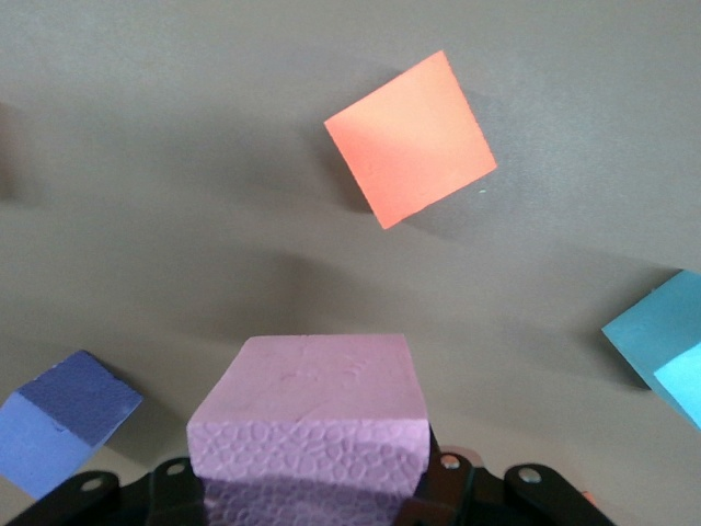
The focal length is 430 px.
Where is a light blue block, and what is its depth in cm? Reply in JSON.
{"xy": [667, 341], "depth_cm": 22.3}
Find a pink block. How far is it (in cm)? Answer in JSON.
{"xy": [311, 422], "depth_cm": 10.8}
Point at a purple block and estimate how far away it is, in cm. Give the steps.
Location: (59, 422)
Endpoints: (22, 386), (91, 456)
Apparent span = sqrt((91 - 22)**2 + (456 - 386)**2) = 98 px
Physical span ~ 6.0 cm
Depth = focal length * physical span / apparent span = 430 * 6.0 / 98 = 26.3 cm
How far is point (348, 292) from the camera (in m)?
0.278
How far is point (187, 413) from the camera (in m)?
0.313
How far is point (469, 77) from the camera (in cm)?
24.0
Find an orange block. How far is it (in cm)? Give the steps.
Location: (411, 137)
Endpoints: (353, 173), (470, 108)
Apparent span = sqrt((470 - 353)**2 + (173 - 108)**2) = 134 px
Physical span ~ 6.0 cm
Depth = focal length * physical span / apparent span = 430 * 6.0 / 134 = 19.3 cm
